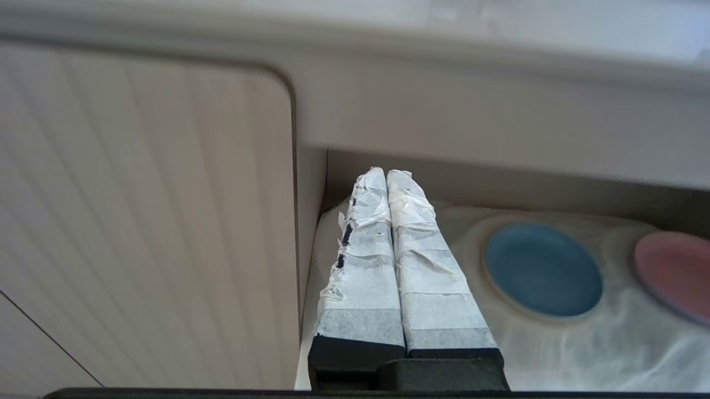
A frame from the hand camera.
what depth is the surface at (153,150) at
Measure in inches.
Around 12.3 in.
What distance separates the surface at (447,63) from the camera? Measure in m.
Looks like 0.256 m.
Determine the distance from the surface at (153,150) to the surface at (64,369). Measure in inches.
Somewhere around 25.7 in.
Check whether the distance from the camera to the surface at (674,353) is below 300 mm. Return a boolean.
false
